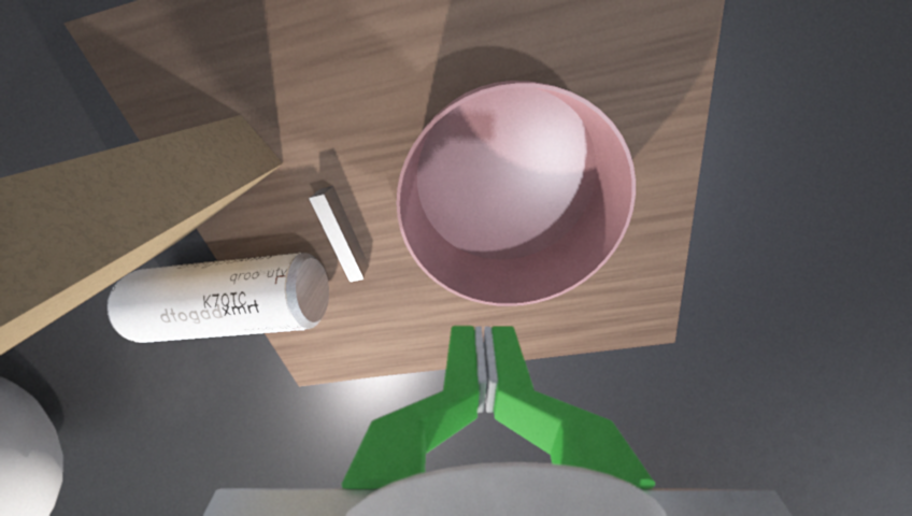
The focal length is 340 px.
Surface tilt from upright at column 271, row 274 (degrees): 29
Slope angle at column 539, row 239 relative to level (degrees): 0
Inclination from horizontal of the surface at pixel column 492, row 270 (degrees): 86
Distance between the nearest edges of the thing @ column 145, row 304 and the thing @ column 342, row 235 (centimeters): 2.1
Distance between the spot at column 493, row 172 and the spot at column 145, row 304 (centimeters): 24.2
